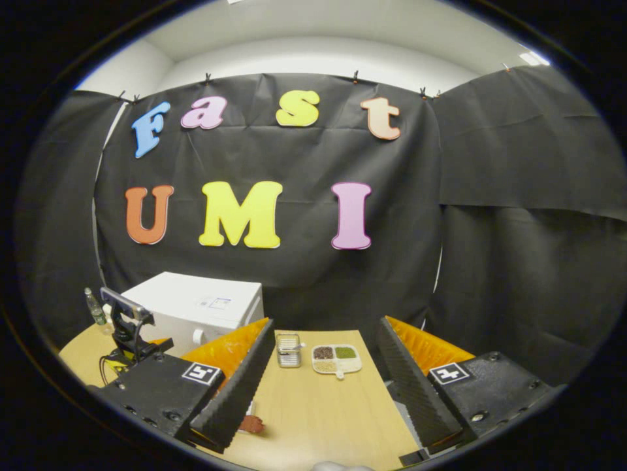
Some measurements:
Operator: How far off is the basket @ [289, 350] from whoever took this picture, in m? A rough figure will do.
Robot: Estimated at 0.55m.
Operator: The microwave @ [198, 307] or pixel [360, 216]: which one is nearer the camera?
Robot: Going with the microwave @ [198, 307].
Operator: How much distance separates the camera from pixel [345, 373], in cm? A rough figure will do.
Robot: I'd estimate 49cm.
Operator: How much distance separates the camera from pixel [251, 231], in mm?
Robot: Pixel [251, 231] sits about 844mm away.
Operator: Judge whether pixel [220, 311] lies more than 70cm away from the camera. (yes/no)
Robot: no
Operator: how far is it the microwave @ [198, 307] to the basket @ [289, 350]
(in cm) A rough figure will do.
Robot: I'd say 31cm.
